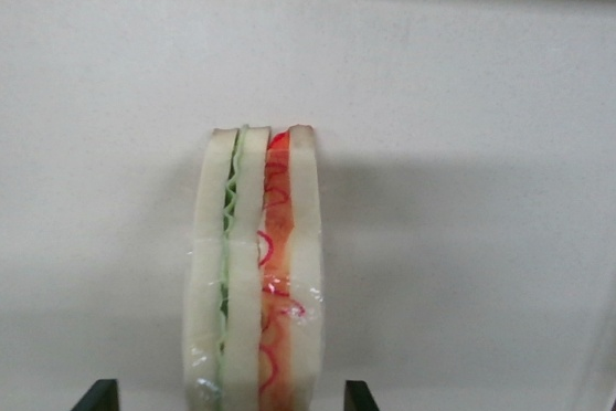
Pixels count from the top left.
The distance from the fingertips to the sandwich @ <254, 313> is 4.0 centimeters.
